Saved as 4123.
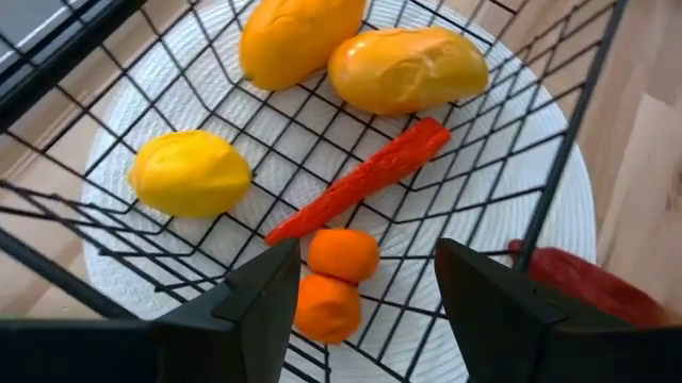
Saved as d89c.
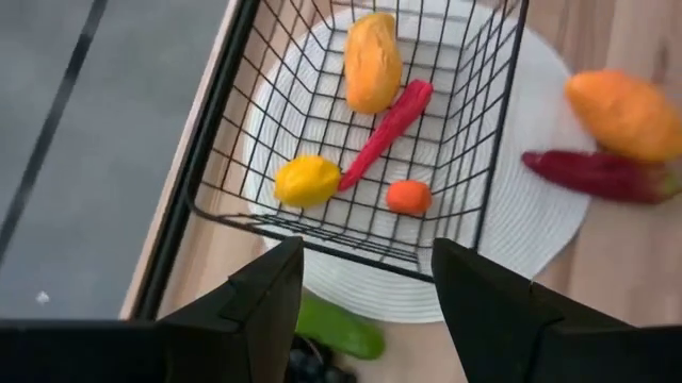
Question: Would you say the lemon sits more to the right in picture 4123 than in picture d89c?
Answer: no

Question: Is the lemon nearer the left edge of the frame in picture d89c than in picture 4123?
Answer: no

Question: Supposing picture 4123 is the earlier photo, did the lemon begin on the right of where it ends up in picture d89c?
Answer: no

